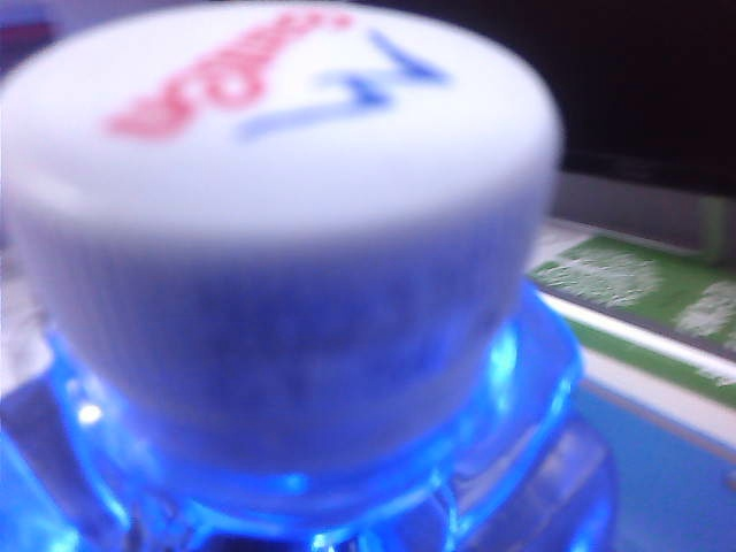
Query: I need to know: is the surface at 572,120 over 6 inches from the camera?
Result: Yes.
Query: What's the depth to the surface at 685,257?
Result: It's roughly 40.2 centimetres from the lens.
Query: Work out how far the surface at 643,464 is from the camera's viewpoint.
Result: It's 29.8 centimetres away.
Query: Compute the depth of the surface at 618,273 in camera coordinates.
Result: 39.2 centimetres from the camera.
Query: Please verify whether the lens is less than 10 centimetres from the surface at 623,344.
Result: No.
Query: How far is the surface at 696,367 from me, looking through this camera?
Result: Somewhere near 30.0 centimetres.
